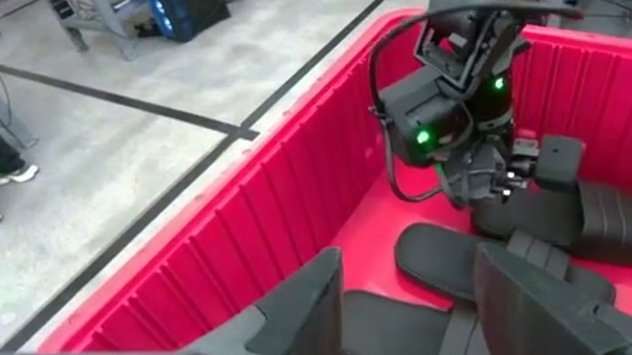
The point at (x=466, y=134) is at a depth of 42 cm.
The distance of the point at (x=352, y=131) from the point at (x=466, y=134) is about 18 cm.
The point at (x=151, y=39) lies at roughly 361 cm from the camera.
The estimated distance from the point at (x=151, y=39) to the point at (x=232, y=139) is 167 cm.
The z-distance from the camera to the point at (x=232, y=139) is 241 cm.
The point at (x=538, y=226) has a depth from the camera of 52 cm.
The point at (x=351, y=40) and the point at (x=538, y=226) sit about 259 cm from each other.
